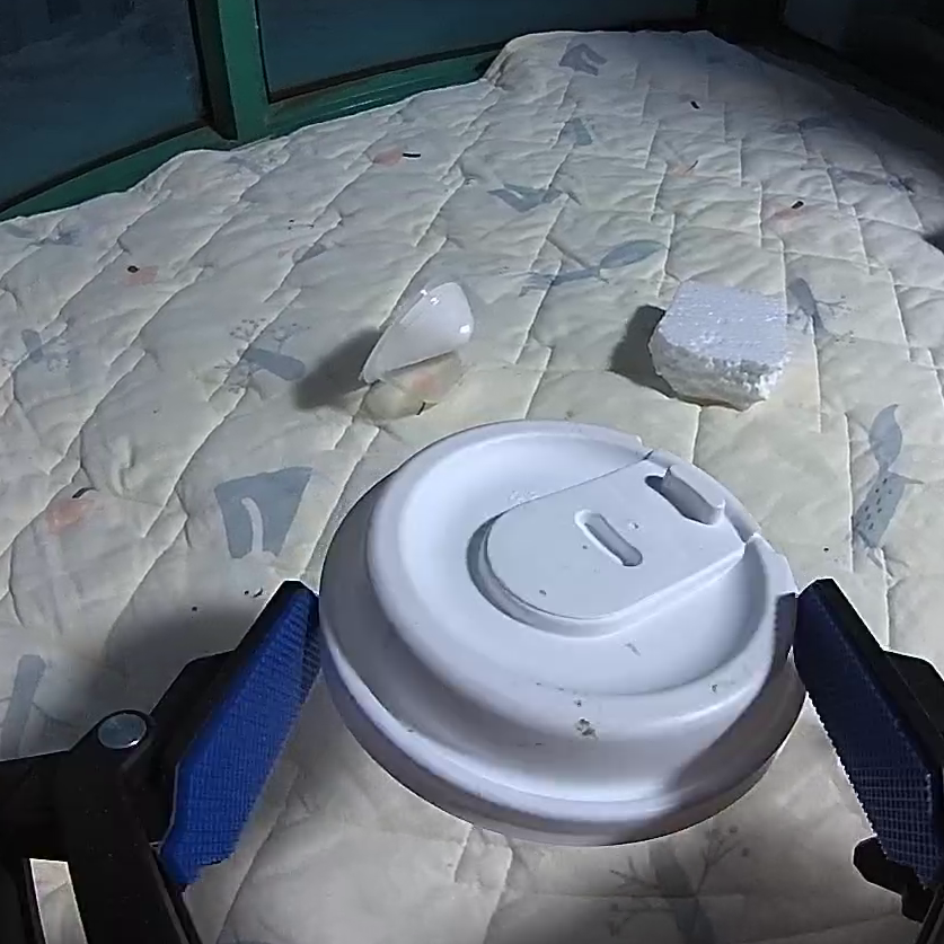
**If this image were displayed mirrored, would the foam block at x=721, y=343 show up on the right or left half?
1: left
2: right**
1

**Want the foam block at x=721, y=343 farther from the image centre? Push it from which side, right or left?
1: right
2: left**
2

